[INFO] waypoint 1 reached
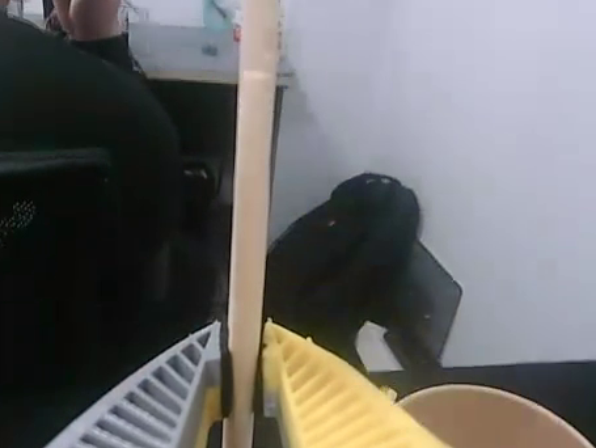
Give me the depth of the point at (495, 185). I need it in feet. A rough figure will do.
4
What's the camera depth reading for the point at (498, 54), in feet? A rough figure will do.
4
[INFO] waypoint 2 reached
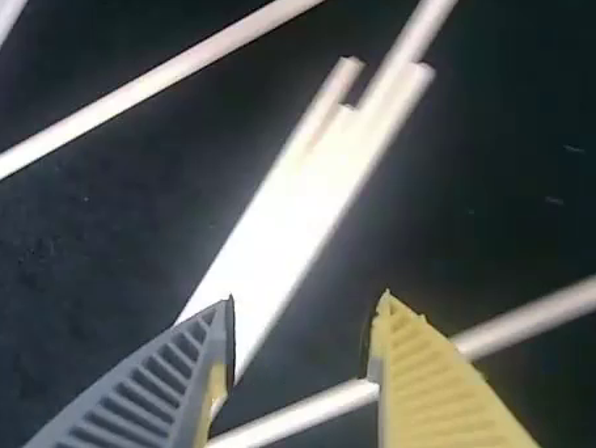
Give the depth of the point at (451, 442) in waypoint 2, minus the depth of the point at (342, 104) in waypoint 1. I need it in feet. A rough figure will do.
-6
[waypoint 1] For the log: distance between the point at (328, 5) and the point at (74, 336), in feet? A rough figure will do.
5
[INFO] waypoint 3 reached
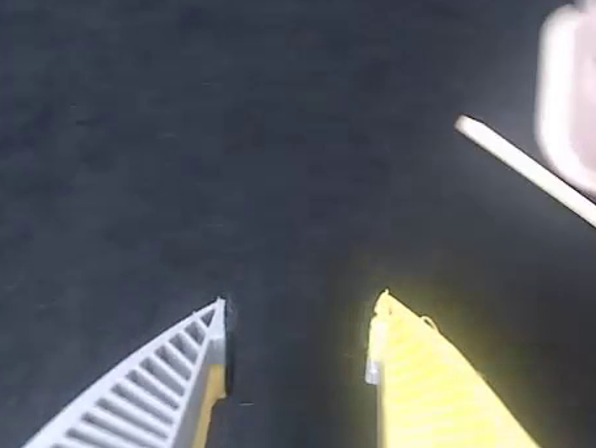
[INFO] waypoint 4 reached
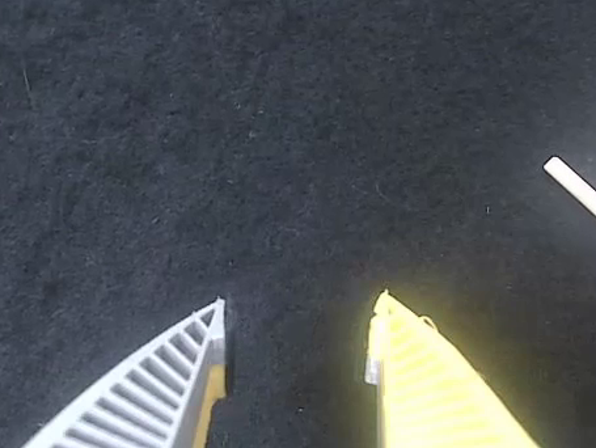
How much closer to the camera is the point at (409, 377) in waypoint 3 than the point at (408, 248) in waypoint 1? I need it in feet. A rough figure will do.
5
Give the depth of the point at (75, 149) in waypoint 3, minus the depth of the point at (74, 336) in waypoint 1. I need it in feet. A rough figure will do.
-1
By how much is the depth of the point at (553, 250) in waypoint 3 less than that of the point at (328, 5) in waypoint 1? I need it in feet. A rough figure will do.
6
